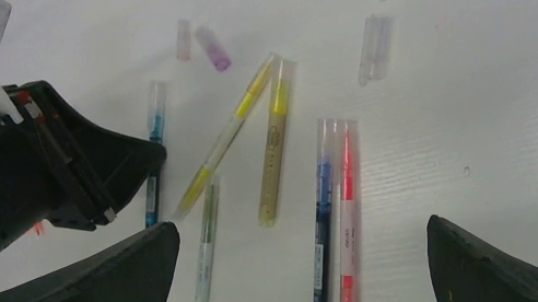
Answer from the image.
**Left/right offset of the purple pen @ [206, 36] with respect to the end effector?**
left 3.2 inches

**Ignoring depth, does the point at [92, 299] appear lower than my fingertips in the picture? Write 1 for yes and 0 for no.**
1

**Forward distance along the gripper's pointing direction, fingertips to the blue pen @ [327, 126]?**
5.2 inches

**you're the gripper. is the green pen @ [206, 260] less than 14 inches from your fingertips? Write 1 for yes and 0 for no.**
1

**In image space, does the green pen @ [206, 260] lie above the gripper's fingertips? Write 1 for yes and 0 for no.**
0

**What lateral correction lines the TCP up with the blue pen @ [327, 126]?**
right 0.5 inches

